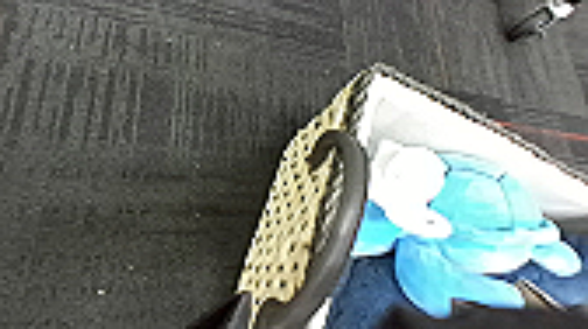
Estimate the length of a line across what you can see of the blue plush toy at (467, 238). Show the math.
Physical size ≈ 13.1 cm
Endpoints: (401, 281), (531, 198)
Size in pixels = √((531 - 401)² + (281 - 198)²) = 154 px
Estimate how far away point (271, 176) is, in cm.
37.9
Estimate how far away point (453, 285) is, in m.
0.24
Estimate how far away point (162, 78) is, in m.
0.36
